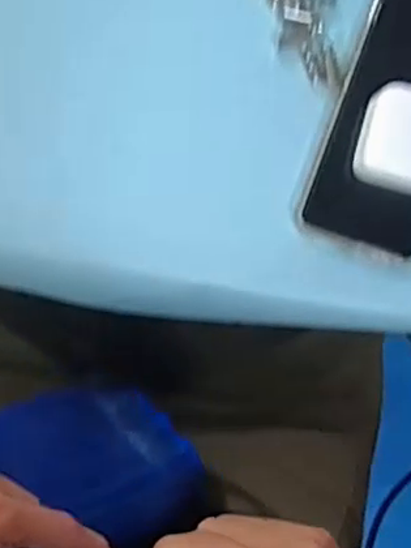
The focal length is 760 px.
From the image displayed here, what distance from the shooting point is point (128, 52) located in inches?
20.61

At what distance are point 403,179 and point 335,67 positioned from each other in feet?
0.265

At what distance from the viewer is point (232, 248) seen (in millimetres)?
541

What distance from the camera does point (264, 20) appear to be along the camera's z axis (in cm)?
49.1

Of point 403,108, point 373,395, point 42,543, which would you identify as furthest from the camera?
point 373,395

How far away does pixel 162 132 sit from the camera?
53.6 centimetres

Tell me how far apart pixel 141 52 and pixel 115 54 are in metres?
0.018

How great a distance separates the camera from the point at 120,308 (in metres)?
0.575

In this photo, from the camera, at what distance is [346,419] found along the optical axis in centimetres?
63.4

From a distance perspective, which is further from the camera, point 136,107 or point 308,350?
point 308,350

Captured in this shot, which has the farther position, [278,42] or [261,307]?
[261,307]

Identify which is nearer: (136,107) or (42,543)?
(42,543)

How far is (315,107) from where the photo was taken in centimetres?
48.9

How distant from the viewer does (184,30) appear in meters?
0.512

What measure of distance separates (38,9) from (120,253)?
0.572 feet

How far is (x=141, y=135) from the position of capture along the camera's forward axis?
53.9 centimetres

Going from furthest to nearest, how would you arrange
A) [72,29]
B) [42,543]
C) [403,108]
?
[72,29] → [403,108] → [42,543]

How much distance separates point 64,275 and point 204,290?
0.105 m

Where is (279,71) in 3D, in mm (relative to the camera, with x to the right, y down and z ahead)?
(44, -124, 495)

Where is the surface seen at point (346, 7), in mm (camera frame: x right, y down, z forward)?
(84, -162, 499)

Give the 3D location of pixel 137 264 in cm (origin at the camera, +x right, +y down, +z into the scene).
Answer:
(-5.1, -0.7, 56.3)

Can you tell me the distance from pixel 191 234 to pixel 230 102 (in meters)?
0.093

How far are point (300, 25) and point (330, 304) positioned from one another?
17.7 centimetres
